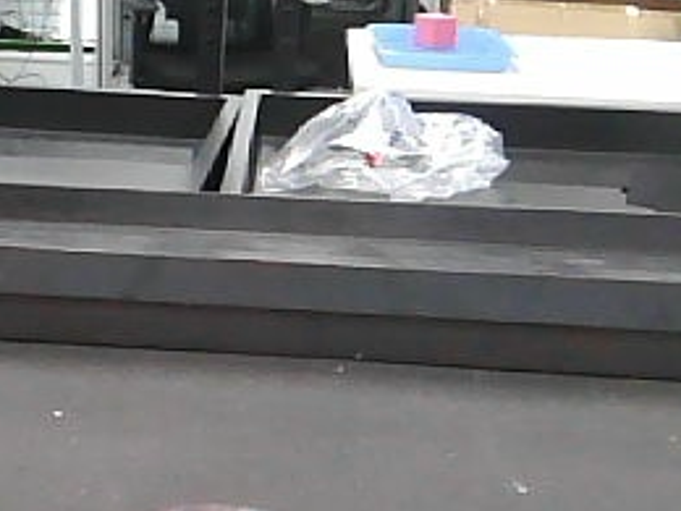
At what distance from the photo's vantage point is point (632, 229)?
1164 mm

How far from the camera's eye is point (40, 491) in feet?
2.442

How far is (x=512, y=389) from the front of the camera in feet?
2.991

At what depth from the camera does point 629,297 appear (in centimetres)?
92.4

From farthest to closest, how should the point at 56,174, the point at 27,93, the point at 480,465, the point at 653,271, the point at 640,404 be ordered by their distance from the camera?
the point at 27,93, the point at 56,174, the point at 653,271, the point at 640,404, the point at 480,465

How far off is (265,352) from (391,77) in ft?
3.555

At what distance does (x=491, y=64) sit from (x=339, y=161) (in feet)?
1.938

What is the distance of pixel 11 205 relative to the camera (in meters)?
1.139

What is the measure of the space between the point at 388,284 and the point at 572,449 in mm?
172

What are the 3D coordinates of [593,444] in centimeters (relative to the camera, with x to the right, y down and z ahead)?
(16.0, 12.1, 84.6)

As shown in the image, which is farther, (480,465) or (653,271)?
(653,271)

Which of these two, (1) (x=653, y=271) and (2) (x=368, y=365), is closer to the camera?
(2) (x=368, y=365)

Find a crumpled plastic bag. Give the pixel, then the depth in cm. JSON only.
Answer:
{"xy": [388, 148], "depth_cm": 154.0}

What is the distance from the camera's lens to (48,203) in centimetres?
113.8

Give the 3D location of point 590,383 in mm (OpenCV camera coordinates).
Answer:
(173, 90, 928)

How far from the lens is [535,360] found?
0.940 meters

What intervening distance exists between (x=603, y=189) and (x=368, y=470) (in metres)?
0.933

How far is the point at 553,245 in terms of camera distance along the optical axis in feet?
3.818
